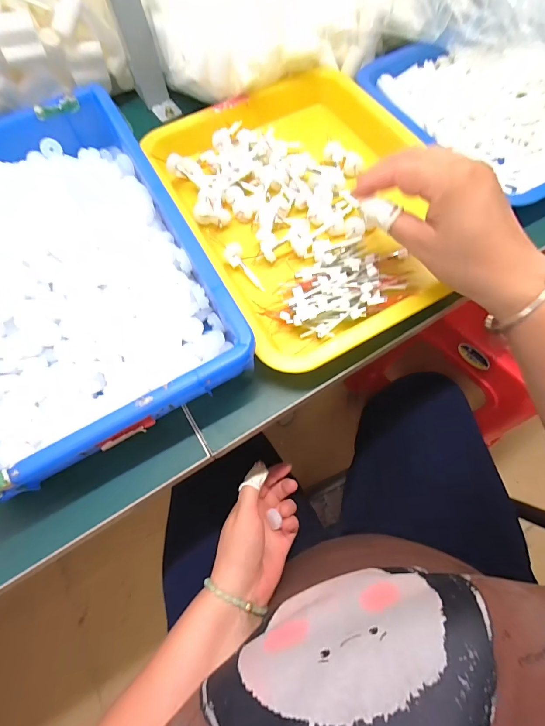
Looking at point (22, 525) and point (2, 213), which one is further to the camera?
point (2, 213)

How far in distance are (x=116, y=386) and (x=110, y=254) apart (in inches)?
4.90

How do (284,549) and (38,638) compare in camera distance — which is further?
(38,638)

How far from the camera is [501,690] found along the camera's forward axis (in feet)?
0.603

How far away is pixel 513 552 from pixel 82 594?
0.981 meters

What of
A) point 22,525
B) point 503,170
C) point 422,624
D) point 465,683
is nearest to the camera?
point 465,683

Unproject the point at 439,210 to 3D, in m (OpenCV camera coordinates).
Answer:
(0.111, -0.101, 0.227)

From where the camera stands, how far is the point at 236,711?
0.203 metres

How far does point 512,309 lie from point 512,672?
215 mm

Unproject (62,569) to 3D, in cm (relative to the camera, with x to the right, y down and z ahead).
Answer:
(-54.3, 53.4, 88.5)

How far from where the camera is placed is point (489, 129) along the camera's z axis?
384mm

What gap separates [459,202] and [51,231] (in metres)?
0.332

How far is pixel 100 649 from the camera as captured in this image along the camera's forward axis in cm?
84.5

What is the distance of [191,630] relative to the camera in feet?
0.952

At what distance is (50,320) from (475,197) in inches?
13.35

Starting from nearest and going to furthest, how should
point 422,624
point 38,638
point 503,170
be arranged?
1. point 422,624
2. point 503,170
3. point 38,638

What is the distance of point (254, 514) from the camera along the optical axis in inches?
13.38

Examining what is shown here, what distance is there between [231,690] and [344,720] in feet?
0.247

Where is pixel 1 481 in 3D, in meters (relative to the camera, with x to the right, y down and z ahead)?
(-0.172, 0.075, 0.217)

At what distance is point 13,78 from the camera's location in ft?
1.222

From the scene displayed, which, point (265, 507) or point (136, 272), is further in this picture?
point (265, 507)

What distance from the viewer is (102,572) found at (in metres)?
0.891

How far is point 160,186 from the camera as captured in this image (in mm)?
309
